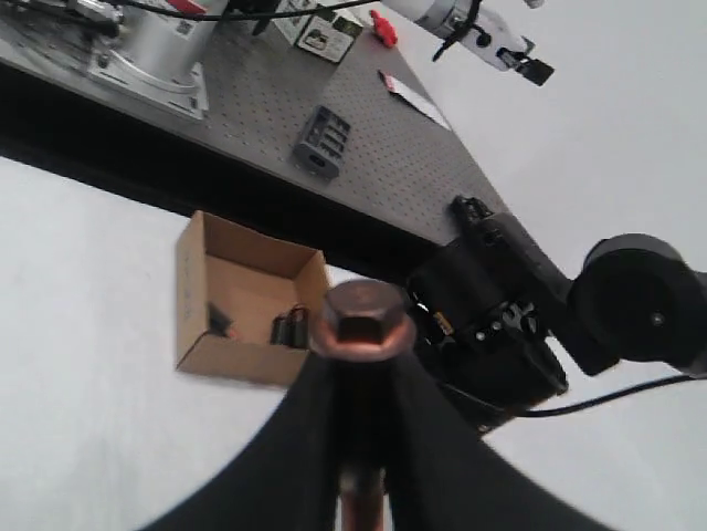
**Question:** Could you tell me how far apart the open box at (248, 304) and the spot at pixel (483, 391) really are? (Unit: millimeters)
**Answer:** 280mm.

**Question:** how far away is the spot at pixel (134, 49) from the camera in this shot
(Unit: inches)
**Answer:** 23.6in.

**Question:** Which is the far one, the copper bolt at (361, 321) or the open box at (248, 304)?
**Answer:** The open box.

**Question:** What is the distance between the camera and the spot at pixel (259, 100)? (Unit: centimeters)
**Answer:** 79.0cm.

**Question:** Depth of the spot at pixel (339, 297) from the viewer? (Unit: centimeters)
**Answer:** 10.6cm.

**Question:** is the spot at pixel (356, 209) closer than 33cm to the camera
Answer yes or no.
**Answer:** No.

